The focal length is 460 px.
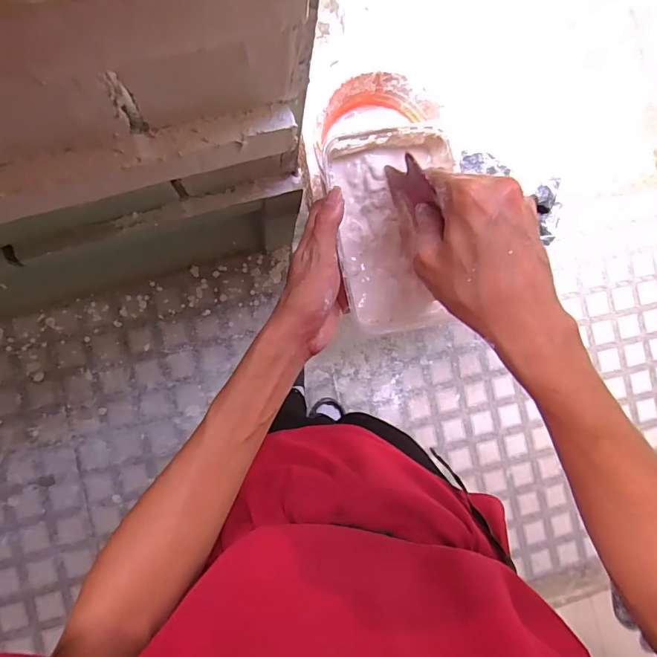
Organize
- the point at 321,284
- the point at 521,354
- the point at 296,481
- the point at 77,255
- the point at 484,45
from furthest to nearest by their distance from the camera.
the point at 484,45 → the point at 77,255 → the point at 296,481 → the point at 321,284 → the point at 521,354

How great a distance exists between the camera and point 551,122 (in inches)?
61.71

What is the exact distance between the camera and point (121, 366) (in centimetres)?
137.3

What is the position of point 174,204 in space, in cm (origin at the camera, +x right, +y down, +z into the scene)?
(-29.0, -23.4, 85.6)

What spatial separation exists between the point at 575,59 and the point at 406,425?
1343 millimetres

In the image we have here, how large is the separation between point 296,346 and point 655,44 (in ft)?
6.26

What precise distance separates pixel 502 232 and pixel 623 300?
1587 mm

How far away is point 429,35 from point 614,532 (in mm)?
1619

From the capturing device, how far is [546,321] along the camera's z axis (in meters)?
0.28

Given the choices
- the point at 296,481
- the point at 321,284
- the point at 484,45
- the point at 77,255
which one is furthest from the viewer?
the point at 484,45

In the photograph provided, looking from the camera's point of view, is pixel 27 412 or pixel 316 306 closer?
pixel 316 306

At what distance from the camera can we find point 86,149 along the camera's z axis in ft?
1.87

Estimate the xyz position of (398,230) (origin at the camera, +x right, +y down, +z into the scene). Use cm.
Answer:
(6.0, -8.4, 39.3)

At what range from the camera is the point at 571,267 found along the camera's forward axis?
1564 millimetres

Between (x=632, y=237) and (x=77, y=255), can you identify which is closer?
(x=77, y=255)

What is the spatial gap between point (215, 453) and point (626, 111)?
71.43 inches

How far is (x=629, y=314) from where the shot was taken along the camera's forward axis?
158.4 centimetres

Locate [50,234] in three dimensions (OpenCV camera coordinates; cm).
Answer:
(-49.1, -16.6, 80.6)

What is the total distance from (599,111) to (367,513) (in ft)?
5.60

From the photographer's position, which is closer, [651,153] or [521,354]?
[521,354]

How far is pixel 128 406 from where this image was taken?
1.38 m

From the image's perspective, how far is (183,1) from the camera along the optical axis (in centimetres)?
33.1

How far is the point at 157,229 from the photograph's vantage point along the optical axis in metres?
0.86
